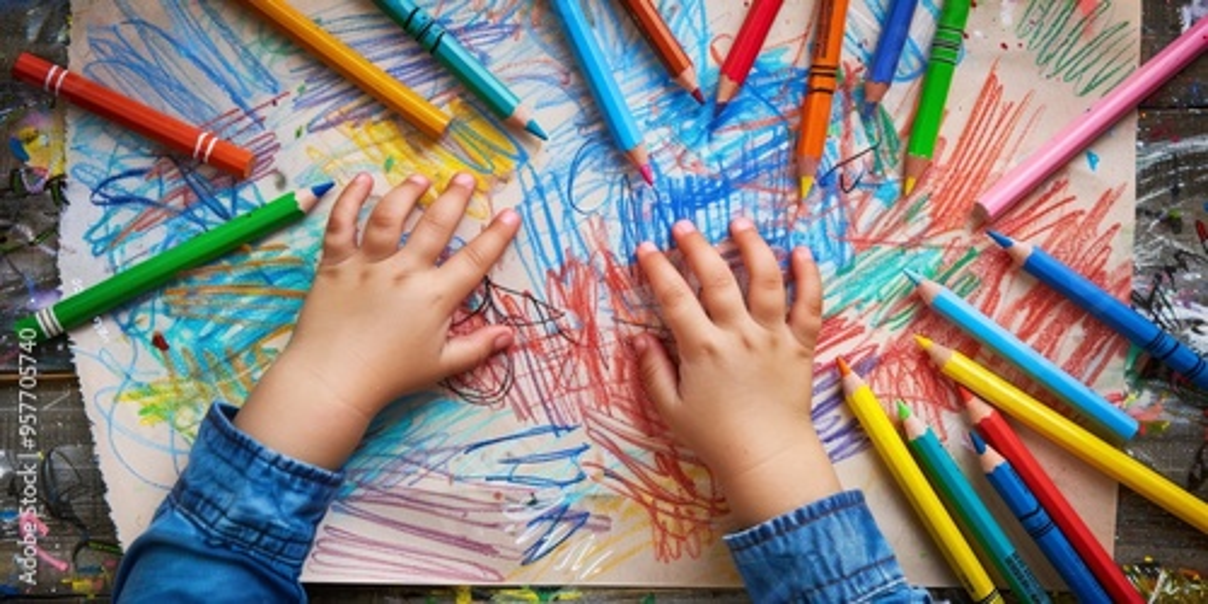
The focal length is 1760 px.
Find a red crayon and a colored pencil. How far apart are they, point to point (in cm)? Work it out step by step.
Red crayon: pixel (134, 114), depth ≈ 82.0 cm
Colored pencil: pixel (170, 264), depth ≈ 81.8 cm
Gap in the image plane ≈ 7.2 cm
Depth gap = 82.0 - 81.8 = 0.2 cm
Straight-line distance = sqrt(gap in the image plane^2 + depth gap^2) = sqrt(7.2^2 + 0.2^2) = 7.2 cm
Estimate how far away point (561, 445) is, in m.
0.823
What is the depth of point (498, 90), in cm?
81.8
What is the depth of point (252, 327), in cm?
82.7
